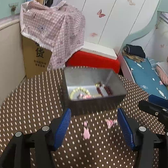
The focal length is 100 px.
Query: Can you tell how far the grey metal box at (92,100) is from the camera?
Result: about 7.6 inches
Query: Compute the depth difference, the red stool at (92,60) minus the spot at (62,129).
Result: about 48.8 inches
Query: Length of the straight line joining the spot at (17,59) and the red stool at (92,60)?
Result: about 37.5 inches
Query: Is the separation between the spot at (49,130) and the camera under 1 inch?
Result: no
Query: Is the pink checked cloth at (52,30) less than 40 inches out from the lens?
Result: yes
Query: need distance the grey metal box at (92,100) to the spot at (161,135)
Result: about 5.7 inches
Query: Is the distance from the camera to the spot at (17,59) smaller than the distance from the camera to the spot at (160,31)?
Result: yes
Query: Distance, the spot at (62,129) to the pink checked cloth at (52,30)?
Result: about 30.8 inches
